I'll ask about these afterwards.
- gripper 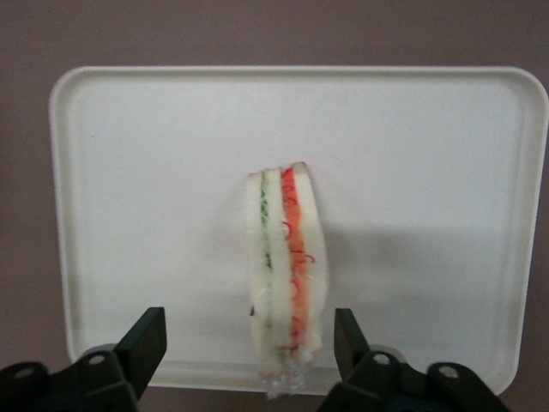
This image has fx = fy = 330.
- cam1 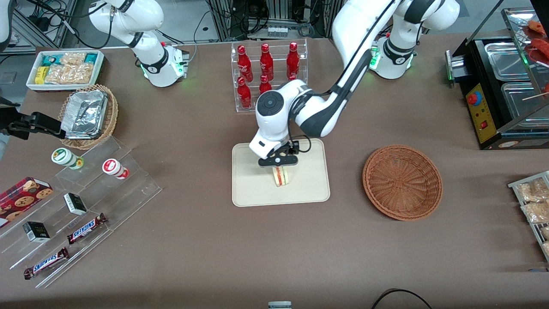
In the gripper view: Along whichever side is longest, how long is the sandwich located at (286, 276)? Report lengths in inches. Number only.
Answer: 7.0
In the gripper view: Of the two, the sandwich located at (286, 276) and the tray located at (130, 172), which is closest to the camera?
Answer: sandwich
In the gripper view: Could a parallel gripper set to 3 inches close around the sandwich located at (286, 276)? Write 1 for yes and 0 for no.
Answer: 1
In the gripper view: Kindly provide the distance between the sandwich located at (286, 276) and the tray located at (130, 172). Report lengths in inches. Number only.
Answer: 6.3
